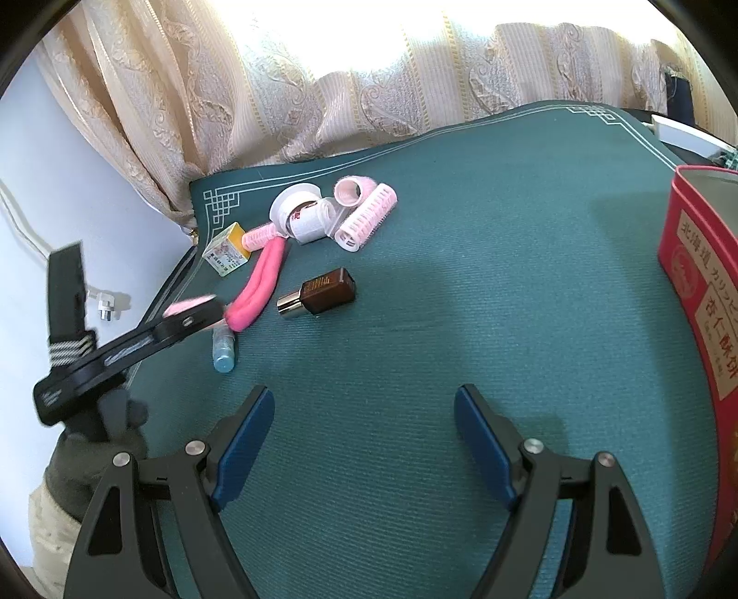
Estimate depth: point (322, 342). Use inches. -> 7.4 inches
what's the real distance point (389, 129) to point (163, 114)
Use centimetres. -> 37.1 centimetres
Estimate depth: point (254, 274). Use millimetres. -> 268 millimetres
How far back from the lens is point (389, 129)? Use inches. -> 14.4 inches
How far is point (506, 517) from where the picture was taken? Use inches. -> 3.1 inches
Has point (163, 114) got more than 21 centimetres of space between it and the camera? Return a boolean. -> true
